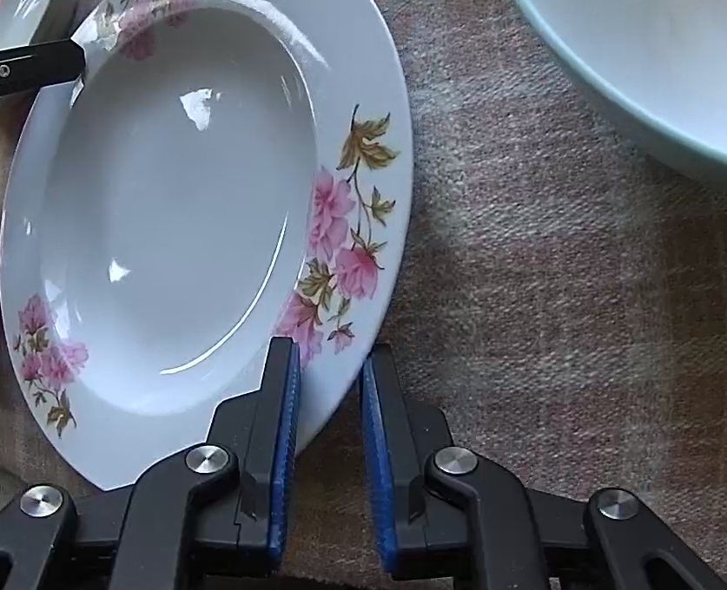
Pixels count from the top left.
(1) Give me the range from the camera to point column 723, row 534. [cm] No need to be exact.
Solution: Roughly 10 cm.
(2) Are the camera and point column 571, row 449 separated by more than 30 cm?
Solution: Nope.
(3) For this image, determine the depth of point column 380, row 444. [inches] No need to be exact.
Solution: Roughly 4 in.
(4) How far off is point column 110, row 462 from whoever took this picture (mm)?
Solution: Roughly 160 mm.
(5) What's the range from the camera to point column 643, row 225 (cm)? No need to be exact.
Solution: Roughly 12 cm.
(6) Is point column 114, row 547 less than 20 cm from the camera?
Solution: Yep.
